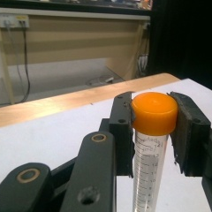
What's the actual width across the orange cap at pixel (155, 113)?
1.8 cm
